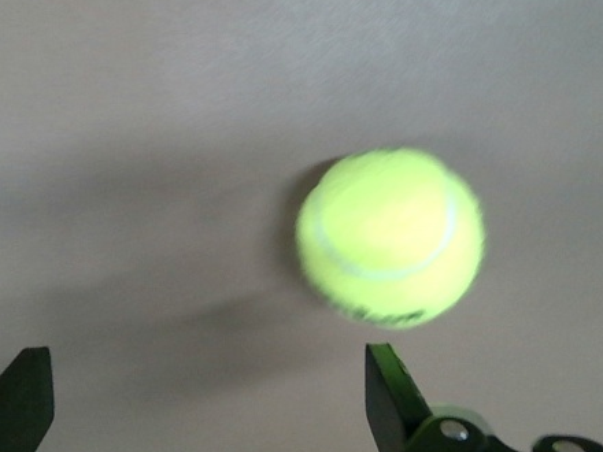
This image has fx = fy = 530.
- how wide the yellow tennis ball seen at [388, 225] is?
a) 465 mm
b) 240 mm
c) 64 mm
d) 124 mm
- c)
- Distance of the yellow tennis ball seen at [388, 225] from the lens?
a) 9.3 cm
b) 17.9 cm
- b)
